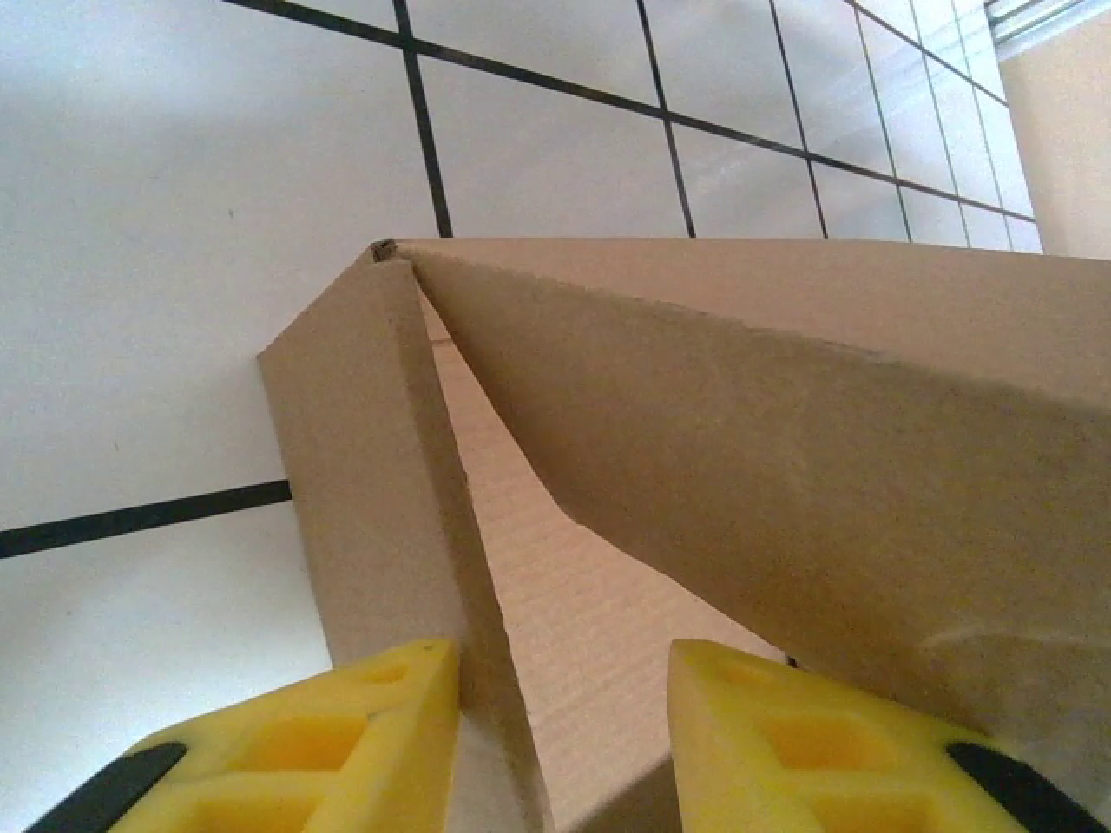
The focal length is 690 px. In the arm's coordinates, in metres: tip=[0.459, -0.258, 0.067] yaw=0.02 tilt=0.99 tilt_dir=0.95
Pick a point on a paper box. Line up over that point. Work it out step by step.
Paper box: pixel (842, 438)
Spot straight below the gripper: (562, 670)
Gap right in the image ~ -0.006 m (measured parallel to the ground, though from here the point appears right of the landing spot)
Gap up in the image ~ 0.023 m
Image right, in the arm's axes = (cos(yaw), sin(yaw)) = (cos(0.02), sin(0.02)) = (1.000, 0.020)
Image up, in the arm's axes = (-sin(yaw), cos(yaw)) = (-0.020, 1.000)
Move = gap right * image right + gap up * image up = -0.006 * (1.000, 0.020) + 0.023 * (-0.020, 1.000) = (-0.006, 0.023) m
Target = tip + move = (0.459, -0.258) + (-0.006, 0.023) = (0.453, -0.235) m
Distance to move = sqrt((-0.006)**2 + 0.023**2) = 0.024 m
Lined up before moving (within 0.02 m)? 0.024 >= 0.02, so no
